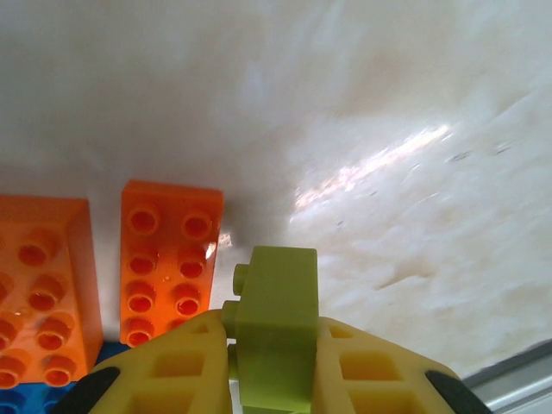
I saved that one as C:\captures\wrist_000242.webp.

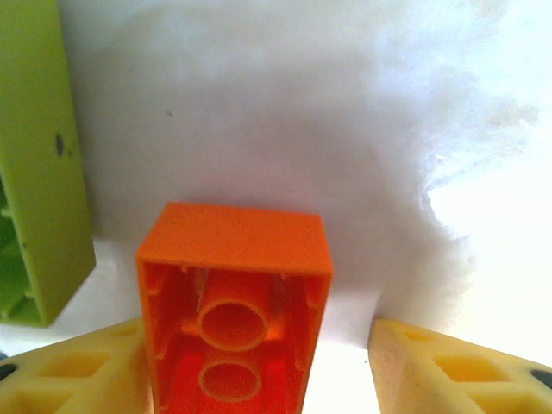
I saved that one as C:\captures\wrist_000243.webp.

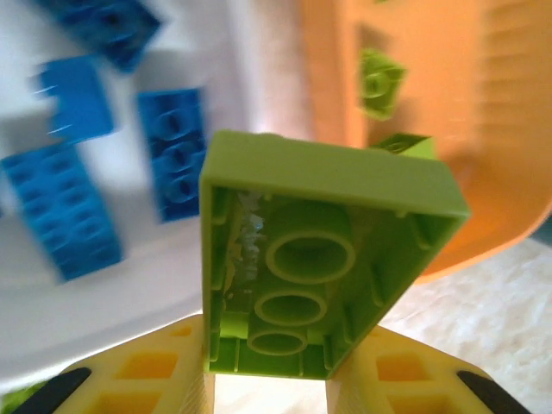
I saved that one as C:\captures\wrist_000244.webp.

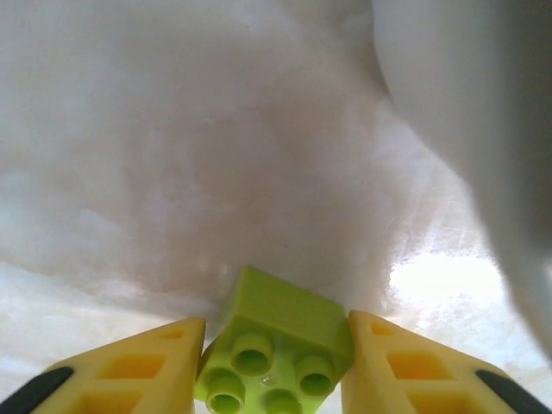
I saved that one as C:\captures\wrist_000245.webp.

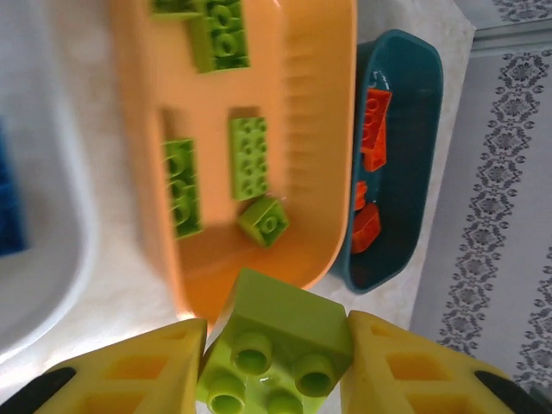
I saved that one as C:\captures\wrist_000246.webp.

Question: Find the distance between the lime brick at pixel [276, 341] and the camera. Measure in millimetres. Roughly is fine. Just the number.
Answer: 79

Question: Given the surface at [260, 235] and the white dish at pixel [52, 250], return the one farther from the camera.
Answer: surface at [260, 235]

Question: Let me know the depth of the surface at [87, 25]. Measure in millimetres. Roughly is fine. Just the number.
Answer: 179

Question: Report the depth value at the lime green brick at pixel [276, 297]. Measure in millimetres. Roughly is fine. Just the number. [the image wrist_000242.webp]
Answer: 83

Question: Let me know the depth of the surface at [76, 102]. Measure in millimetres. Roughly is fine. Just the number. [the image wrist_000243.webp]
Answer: 64

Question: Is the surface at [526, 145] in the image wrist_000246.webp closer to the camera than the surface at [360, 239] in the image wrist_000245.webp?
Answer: no

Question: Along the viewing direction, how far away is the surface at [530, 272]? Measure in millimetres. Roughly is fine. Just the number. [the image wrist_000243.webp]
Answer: 82

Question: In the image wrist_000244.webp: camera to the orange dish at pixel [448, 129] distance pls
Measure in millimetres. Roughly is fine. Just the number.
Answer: 249

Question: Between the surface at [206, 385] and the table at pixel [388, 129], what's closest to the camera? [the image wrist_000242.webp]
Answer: surface at [206, 385]

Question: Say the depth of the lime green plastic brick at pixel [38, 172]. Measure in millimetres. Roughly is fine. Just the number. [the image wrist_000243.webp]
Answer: 53

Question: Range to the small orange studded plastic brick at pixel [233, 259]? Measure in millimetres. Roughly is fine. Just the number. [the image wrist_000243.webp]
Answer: 57

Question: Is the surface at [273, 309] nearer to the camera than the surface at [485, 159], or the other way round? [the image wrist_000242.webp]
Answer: surface at [273, 309]

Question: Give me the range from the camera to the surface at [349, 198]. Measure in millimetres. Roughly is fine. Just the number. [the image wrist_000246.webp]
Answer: 288

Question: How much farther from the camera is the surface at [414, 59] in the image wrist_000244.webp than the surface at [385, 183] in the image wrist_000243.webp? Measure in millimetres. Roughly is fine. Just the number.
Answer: 150

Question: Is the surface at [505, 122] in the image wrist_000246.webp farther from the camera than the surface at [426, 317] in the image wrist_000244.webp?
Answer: yes

